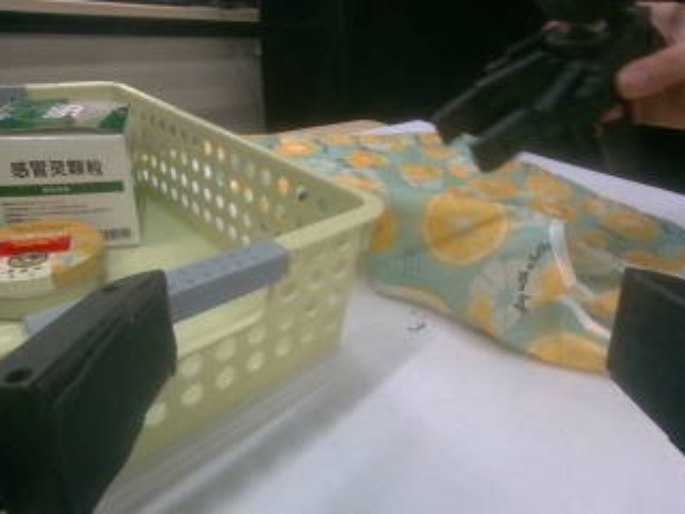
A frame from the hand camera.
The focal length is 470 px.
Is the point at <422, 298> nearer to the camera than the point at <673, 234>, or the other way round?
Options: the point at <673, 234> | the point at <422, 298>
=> the point at <422, 298>
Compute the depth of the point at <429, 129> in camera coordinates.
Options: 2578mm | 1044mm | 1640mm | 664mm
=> 664mm
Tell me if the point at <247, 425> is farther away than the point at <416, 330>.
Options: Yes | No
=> No
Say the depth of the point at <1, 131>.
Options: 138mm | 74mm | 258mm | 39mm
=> 258mm
